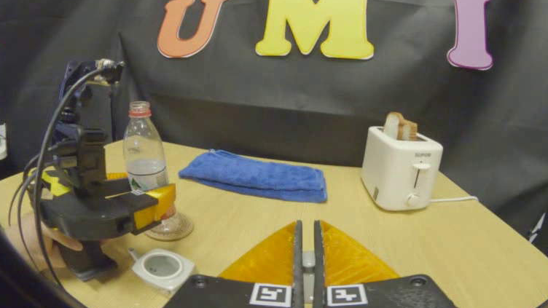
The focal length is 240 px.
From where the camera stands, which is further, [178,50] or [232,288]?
[178,50]

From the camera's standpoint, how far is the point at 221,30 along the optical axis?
2.248ft

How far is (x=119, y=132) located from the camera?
92.7cm

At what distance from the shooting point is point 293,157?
733 mm

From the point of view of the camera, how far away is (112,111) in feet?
2.90

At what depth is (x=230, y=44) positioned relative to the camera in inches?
26.91

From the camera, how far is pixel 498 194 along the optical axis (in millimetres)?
466

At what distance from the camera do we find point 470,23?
349 mm

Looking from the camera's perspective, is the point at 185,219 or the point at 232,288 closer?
the point at 232,288

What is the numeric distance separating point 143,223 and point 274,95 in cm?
54.9

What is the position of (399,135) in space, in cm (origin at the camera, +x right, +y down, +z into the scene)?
(27.6, -3.9, 46.0)

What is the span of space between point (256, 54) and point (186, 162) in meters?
0.43

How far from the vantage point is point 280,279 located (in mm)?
86

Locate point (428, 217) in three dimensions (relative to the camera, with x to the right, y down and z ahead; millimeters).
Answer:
(305, 164, 389)

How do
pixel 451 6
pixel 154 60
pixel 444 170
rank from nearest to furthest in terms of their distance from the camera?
1. pixel 451 6
2. pixel 444 170
3. pixel 154 60

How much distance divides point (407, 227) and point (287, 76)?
0.55 metres

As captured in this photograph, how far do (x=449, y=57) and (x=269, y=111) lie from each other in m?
0.55

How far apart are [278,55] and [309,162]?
38.9cm

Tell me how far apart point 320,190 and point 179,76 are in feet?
2.18

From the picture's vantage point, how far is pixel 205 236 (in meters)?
0.36

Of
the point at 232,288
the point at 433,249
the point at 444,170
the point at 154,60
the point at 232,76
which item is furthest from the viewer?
the point at 154,60

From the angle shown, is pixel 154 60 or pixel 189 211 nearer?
pixel 189 211

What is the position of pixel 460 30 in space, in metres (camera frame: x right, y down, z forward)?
(0.477, -0.348, 0.375)
